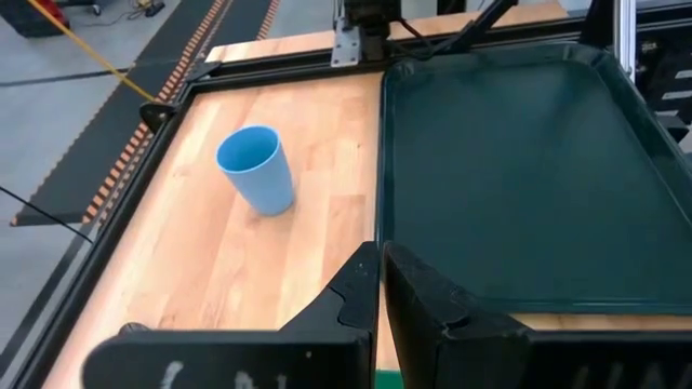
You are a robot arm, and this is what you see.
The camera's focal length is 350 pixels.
Could you tell me how long the blue cup is in the real world in cm? Just the number. 11.8
How wide should I open the fingers to get around the blue cup in cm? Just the number. 6.8
What's the as-the-crow-flies distance from the blue cup near (251,157) to the tray near (534,189) in cm? Just the number. 35.6
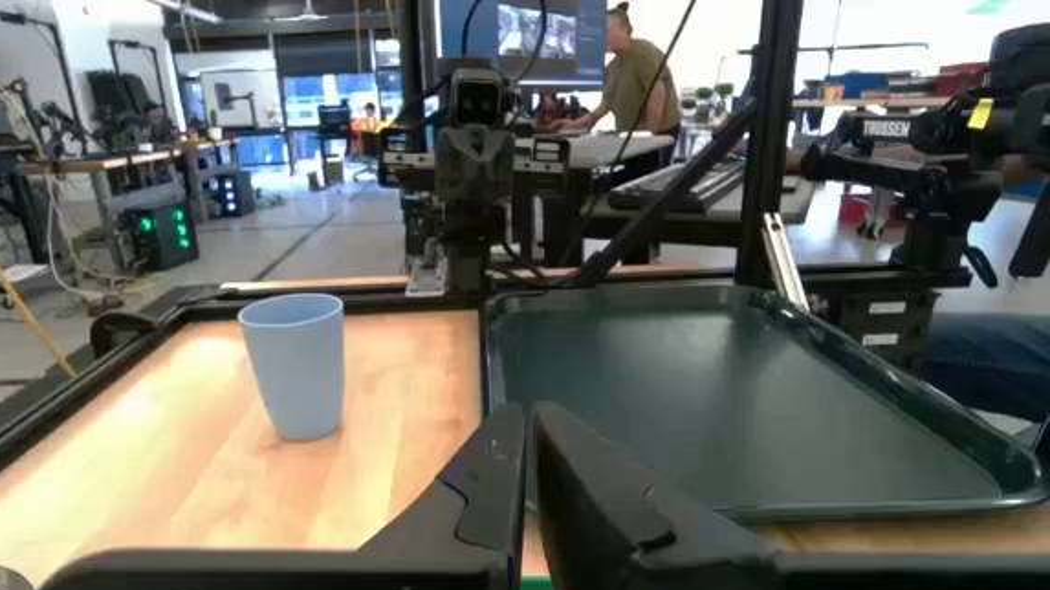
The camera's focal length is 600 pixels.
What's the as-the-crow-flies distance from the blue cup near (299,393) to the tray near (790,429) in cm? Just the number. 38.0
